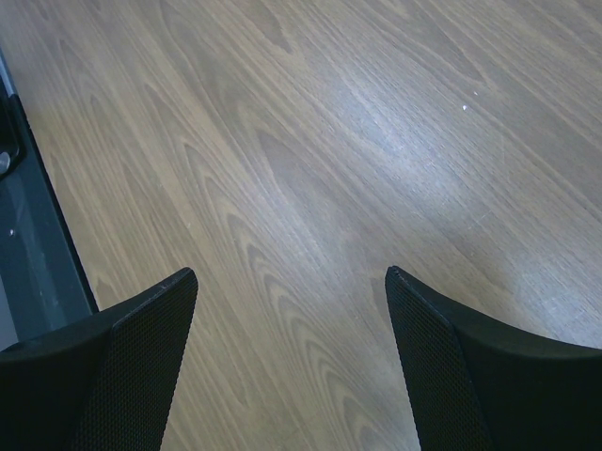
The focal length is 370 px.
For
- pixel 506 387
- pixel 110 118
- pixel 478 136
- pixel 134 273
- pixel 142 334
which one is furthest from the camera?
pixel 110 118

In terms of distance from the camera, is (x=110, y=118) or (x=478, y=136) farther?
(x=110, y=118)

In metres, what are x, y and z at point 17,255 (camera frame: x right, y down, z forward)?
(-0.364, 0.035, 0.463)

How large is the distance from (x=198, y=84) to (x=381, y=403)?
0.32 meters

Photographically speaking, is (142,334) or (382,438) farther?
(382,438)

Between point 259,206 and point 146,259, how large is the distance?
138 mm

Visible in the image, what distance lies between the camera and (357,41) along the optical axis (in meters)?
0.29

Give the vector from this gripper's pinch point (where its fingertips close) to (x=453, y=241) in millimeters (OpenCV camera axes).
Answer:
(103, -11, 90)

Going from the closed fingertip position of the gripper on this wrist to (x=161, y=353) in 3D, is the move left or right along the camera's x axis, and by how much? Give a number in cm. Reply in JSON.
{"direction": "left", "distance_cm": 3.7}

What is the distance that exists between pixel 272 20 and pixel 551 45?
0.22 m

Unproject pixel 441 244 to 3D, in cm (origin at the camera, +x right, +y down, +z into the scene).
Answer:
(9.0, 1.1, 24.2)

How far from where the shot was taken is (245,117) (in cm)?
32.7

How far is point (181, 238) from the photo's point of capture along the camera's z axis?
1.128 feet

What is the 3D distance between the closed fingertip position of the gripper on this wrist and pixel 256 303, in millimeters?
159

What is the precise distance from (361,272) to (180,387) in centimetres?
19.6

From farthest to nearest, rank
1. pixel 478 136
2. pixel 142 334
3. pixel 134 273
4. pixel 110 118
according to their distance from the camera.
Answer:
pixel 110 118, pixel 134 273, pixel 478 136, pixel 142 334

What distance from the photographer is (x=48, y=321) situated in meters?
0.42

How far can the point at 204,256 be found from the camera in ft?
1.08

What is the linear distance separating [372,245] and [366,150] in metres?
0.07

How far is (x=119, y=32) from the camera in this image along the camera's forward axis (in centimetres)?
42.5

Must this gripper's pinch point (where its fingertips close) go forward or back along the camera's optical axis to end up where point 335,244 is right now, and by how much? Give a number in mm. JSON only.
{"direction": "forward", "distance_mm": 126}

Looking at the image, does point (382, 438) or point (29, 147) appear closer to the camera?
point (382, 438)

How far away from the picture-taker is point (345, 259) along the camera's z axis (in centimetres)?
27.0

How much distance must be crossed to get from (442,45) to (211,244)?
0.24 m

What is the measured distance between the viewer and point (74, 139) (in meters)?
0.44

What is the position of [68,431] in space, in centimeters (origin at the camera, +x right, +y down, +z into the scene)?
(-4.5, 3.9, 6.9)

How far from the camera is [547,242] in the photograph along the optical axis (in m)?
0.21
